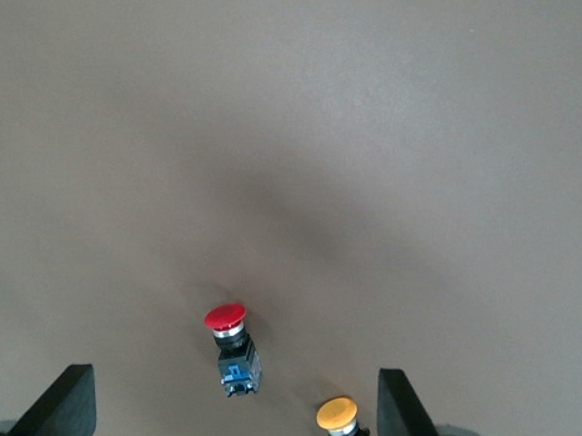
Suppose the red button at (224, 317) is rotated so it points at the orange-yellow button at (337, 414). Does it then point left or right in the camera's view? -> right
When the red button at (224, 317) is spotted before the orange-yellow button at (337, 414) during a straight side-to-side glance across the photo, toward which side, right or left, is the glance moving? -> right
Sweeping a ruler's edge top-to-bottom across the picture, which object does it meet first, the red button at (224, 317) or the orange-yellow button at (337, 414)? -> the red button
